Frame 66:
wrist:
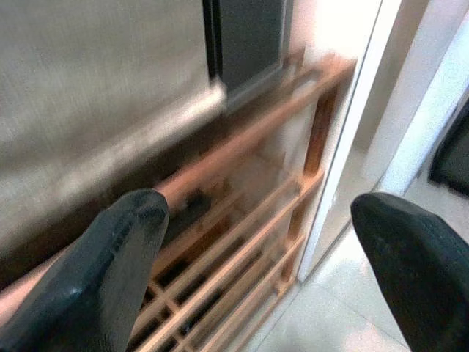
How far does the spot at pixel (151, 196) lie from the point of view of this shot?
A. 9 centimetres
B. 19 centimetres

A

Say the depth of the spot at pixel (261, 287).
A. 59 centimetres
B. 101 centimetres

A

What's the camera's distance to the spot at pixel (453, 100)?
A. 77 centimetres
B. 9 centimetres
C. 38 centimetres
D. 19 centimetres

A

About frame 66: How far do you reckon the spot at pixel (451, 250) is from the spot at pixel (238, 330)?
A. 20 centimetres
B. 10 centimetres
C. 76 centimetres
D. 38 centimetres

C

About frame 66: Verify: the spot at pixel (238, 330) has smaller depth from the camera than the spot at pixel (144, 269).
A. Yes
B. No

B

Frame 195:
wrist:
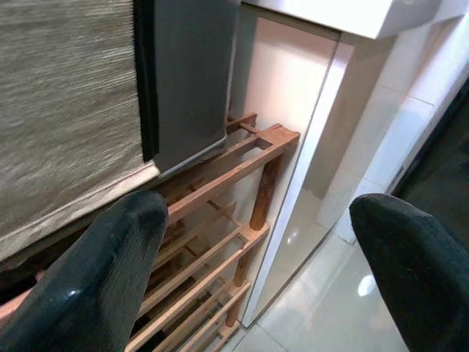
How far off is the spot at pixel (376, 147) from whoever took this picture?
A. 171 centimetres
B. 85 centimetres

B

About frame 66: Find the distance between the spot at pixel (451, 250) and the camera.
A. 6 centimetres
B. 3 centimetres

A

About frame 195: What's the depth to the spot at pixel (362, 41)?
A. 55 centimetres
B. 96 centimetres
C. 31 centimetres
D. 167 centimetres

C

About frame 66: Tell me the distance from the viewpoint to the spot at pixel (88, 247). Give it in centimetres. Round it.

6 centimetres

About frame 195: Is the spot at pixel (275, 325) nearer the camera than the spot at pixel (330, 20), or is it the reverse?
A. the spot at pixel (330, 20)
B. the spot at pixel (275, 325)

A

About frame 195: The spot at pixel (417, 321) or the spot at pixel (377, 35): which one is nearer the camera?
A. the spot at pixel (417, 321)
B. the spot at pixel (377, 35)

A

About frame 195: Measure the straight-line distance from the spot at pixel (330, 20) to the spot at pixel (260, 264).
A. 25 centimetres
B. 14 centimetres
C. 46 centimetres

C

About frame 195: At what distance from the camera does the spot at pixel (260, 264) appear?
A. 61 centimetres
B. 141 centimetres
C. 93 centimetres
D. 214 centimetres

A

